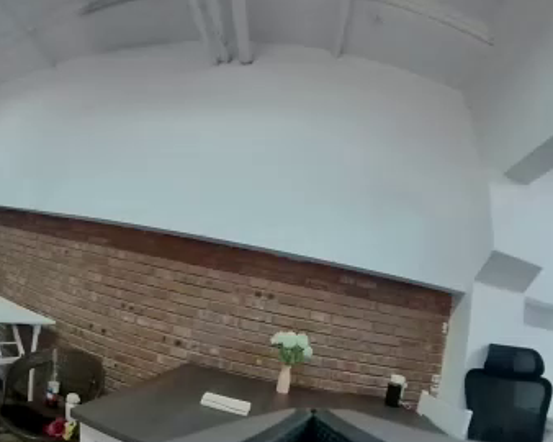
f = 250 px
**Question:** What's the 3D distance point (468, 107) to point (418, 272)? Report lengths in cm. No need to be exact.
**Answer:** 150 centimetres

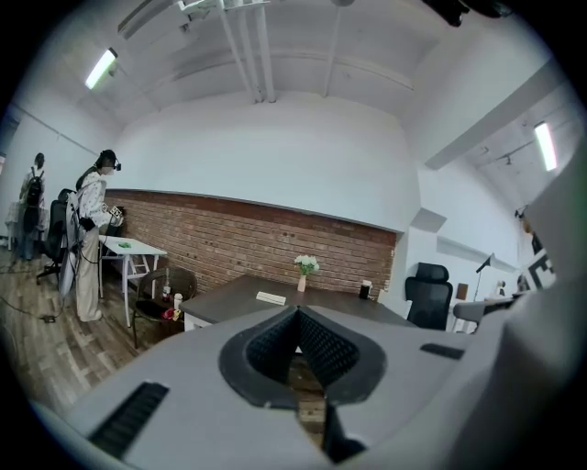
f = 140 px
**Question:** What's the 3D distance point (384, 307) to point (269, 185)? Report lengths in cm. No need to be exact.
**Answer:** 138 centimetres

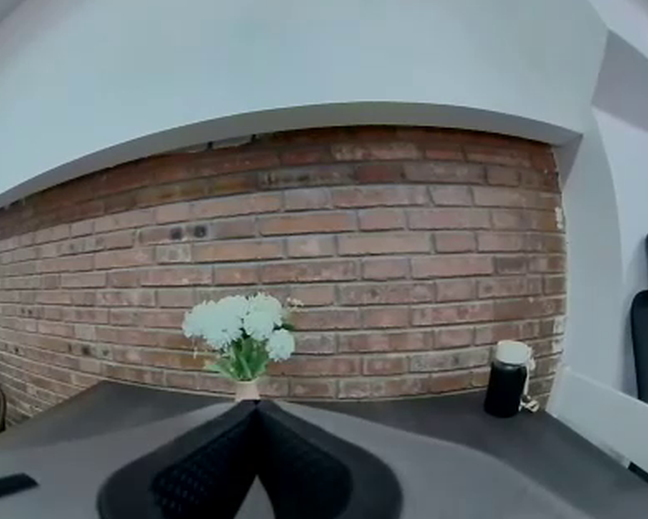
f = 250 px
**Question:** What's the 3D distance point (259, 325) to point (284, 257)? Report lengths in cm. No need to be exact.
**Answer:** 28 centimetres

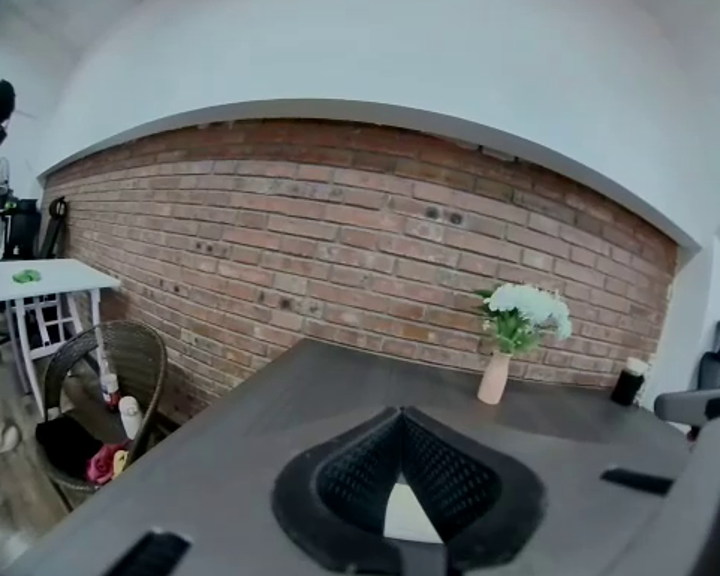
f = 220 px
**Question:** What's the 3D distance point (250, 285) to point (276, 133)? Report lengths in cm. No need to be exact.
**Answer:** 51 centimetres

